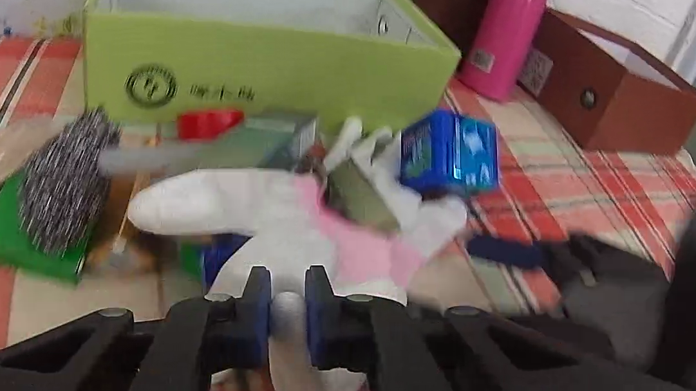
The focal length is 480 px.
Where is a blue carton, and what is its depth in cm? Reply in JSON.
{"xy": [449, 153], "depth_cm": 31.6}
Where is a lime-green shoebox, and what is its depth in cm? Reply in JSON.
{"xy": [185, 28], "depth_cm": 29.8}
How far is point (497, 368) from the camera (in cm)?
6.9
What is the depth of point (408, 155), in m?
0.35
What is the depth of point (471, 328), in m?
0.09
